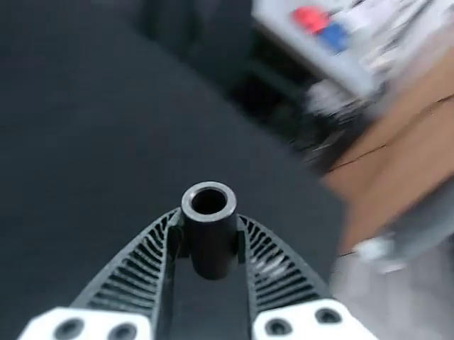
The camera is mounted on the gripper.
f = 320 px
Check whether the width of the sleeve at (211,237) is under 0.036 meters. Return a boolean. True
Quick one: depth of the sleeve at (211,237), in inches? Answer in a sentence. From the lens, the sleeve at (211,237) is about 4.5 inches away.
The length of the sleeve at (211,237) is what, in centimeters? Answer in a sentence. The object referred to as the sleeve at (211,237) is roughly 4.0 centimeters long.
